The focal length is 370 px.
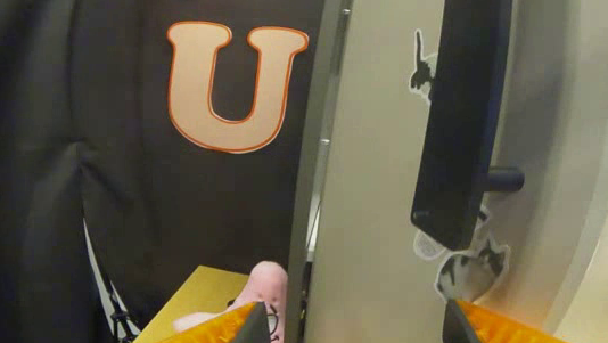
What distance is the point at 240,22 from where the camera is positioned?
70.3cm

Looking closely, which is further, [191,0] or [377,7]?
[191,0]

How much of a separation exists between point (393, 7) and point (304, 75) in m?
0.51

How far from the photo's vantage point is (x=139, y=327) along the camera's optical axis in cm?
92.0

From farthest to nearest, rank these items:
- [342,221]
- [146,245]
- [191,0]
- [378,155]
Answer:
1. [146,245]
2. [191,0]
3. [342,221]
4. [378,155]

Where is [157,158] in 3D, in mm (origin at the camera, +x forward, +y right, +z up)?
(798, -340, 25)

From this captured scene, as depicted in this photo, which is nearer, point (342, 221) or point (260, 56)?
point (342, 221)

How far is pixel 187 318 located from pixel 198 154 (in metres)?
0.41

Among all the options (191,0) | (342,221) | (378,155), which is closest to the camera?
(378,155)

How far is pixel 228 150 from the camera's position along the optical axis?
77.6 centimetres

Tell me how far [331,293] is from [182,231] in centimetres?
62.3

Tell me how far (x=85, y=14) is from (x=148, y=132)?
0.36 metres

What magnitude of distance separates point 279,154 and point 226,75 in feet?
0.72

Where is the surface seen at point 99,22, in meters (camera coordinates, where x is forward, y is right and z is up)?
(0.691, -0.497, 0.369)

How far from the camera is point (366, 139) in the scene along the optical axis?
258 mm

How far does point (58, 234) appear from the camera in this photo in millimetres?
704

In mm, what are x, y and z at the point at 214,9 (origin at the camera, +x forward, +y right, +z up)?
(700, -206, 386)

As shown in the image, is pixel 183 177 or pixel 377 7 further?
pixel 183 177

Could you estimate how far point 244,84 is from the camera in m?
0.73

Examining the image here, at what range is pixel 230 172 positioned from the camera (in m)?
0.79

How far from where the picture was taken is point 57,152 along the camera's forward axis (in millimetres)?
689

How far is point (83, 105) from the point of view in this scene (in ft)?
2.37

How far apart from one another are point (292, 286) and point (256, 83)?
0.51 m
